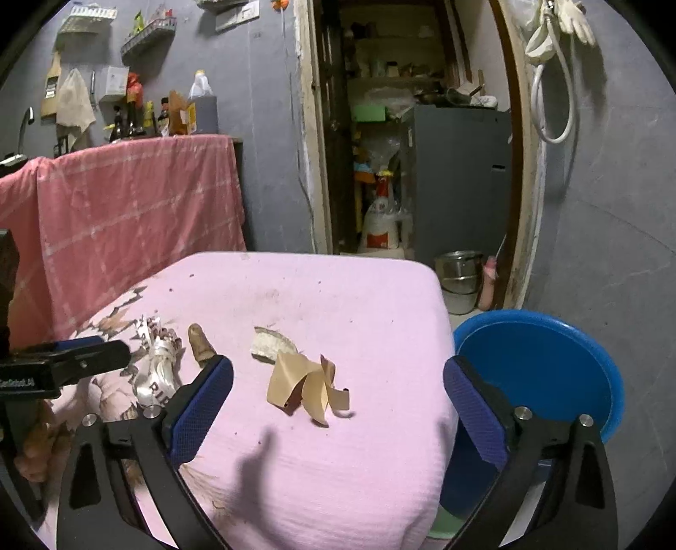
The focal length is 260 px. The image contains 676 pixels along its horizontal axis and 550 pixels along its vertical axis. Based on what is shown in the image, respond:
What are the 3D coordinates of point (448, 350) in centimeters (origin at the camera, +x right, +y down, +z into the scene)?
(9.0, 5.4, 18.7)

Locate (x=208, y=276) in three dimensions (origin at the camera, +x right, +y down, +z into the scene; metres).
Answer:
(-0.186, -0.009, 0.353)

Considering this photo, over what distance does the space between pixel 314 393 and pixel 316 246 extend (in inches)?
28.00

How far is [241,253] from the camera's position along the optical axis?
430mm

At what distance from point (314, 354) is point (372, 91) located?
197.2 cm

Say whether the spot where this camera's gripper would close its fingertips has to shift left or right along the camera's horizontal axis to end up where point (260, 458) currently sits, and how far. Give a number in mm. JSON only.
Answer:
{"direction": "left", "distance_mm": 43}

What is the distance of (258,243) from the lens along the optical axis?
0.86m

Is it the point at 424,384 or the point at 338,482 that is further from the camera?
the point at 424,384

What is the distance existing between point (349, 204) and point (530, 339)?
1360mm

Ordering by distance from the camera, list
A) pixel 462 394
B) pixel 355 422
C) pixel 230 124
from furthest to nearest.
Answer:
pixel 230 124 → pixel 355 422 → pixel 462 394

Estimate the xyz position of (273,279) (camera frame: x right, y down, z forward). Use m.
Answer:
(-0.079, -0.004, 0.329)

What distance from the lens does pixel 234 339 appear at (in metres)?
0.22

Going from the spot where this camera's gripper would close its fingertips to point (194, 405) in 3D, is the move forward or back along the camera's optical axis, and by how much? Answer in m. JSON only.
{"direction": "back", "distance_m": 0.057}

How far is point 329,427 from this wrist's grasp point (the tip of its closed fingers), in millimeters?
50

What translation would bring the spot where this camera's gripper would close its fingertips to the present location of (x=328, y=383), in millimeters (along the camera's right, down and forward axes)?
(-5, 27, 25)

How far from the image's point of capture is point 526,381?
0.33 meters

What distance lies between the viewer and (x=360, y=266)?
34.6cm

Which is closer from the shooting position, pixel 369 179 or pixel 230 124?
pixel 230 124

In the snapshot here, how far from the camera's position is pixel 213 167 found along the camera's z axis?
571mm

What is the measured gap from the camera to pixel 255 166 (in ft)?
2.42

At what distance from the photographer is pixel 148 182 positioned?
0.38m

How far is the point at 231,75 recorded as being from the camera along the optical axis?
593 millimetres

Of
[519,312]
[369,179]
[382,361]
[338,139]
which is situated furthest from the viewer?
[369,179]

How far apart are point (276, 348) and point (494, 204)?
3.816ft

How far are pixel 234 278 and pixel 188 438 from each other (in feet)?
0.97

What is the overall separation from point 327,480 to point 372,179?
63.00 inches

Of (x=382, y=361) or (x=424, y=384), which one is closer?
(x=424, y=384)
